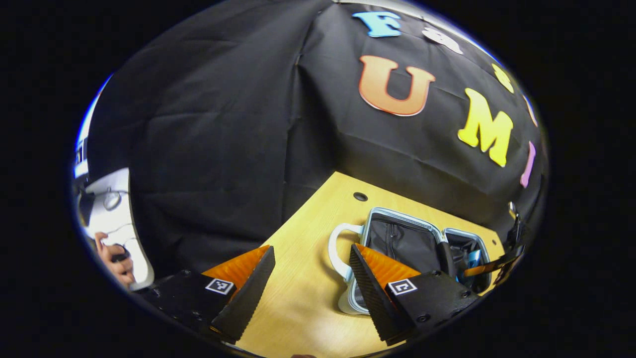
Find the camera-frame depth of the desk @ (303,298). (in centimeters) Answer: 17.8
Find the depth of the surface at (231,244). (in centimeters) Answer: 68.6
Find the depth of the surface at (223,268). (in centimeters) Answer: 8.3
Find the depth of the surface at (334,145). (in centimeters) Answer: 63.5
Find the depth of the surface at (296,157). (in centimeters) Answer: 70.8
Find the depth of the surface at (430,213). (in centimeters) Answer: 51.9
